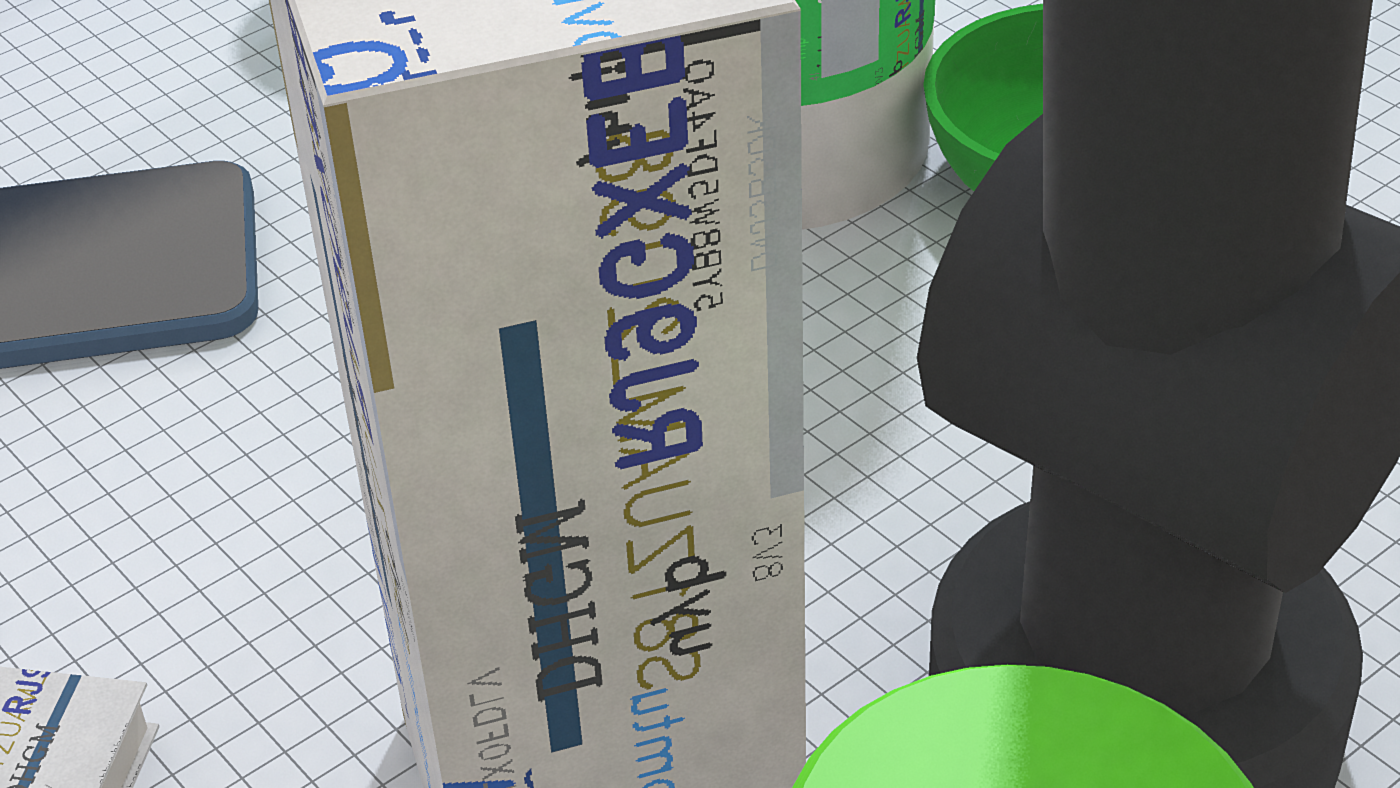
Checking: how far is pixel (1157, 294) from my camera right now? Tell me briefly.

The depth at pixel (1157, 294) is 371 mm.

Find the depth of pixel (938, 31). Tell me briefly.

Pixel (938, 31) lies at roughly 683 mm from the camera.

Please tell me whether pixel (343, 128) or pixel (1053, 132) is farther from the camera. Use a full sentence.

Of the two, pixel (343, 128) and pixel (1053, 132), the farther is pixel (1053, 132).

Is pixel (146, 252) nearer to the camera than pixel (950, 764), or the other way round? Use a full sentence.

Of pixel (950, 764) and pixel (146, 252), the camera is closer to pixel (950, 764).

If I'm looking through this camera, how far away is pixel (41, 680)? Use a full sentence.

From the viewpoint of this photo, pixel (41, 680) is 486 mm away.

